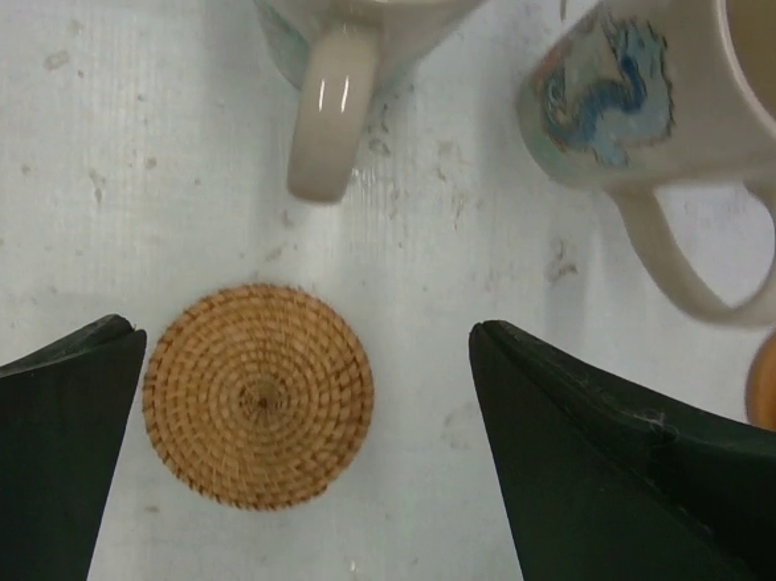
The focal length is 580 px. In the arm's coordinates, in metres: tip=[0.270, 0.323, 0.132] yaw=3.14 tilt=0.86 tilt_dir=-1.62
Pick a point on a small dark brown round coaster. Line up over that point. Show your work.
Small dark brown round coaster: pixel (258, 381)
Where the gripper would land: (292, 298)
Gap right in the picture ≈ -0.016 m
Gap up in the picture ≈ -0.039 m
Picture right, in the arm's axes = (cos(yaw), sin(yaw)) = (cos(3.14), sin(3.14)) = (-1.000, 0.002)
Picture up, in the arm's axes = (-sin(yaw), cos(yaw)) = (-0.002, -1.000)
Move = gap right × picture right + gap up × picture up = -0.016 × (-1.000, 0.002) + (-0.039) × (-0.002, -1.000) = (0.016, 0.039) m
New position = tip + move = (0.270, 0.323) + (0.016, 0.039) = (0.286, 0.362) m
Length of the move = √(0.016² + 0.039²) = 0.042 m
Already lined up (within 0.02 m)? 0.042 ≥ 0.02, so no
